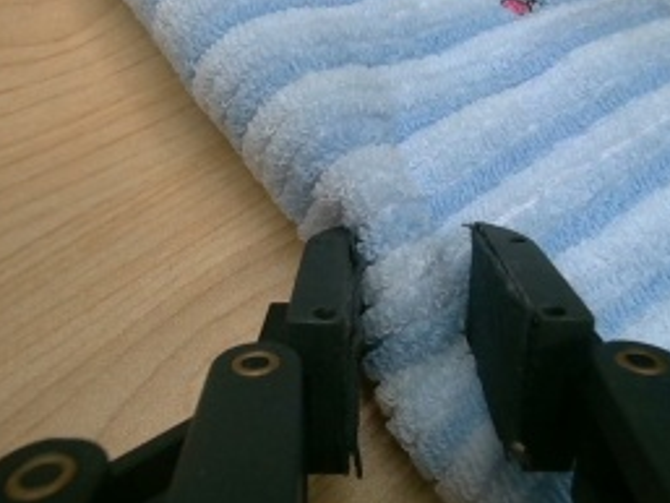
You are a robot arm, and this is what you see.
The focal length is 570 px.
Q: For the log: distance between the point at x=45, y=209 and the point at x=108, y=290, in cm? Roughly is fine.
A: 2 centimetres.
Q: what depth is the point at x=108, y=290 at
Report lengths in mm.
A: 111 millimetres.
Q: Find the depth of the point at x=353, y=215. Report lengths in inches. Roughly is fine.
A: 4 inches.
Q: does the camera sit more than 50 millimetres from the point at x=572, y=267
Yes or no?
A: Yes.
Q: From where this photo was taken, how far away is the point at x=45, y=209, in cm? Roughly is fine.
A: 12 centimetres.
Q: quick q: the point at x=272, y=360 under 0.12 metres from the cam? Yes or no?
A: Yes.
